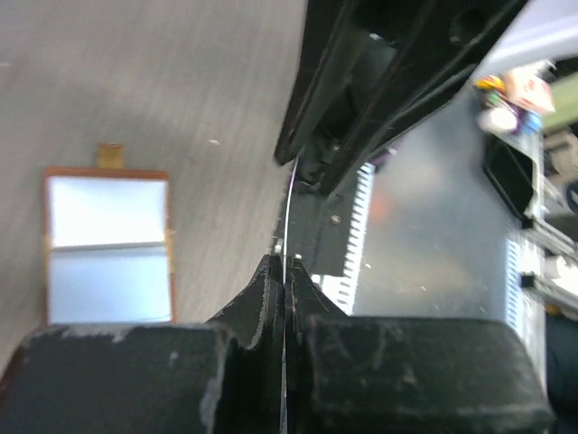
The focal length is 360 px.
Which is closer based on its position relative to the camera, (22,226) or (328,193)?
(328,193)

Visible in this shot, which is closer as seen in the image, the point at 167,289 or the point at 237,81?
the point at 167,289

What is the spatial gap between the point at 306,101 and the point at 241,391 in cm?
11.1

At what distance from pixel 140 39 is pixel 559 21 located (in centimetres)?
40.3

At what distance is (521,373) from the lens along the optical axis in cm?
3.0

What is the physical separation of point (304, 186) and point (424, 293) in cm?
24.6

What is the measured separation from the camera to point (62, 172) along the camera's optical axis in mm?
308

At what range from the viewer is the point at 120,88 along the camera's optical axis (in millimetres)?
351

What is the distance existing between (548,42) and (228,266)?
368 mm

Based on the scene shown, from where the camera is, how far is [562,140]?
2013 millimetres

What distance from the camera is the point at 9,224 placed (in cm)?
28.6

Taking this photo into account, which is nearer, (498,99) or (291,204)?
(291,204)

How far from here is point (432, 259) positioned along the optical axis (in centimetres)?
54.1

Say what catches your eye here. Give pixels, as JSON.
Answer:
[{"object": "card", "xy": [288, 203]}]

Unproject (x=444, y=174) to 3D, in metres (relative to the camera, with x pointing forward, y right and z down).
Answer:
(0.597, 0.262, -0.076)

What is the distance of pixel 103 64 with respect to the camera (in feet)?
1.136

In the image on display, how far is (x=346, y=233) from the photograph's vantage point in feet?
1.520

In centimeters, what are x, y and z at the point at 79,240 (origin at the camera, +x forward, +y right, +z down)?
(30.1, -18.0, 1.9)
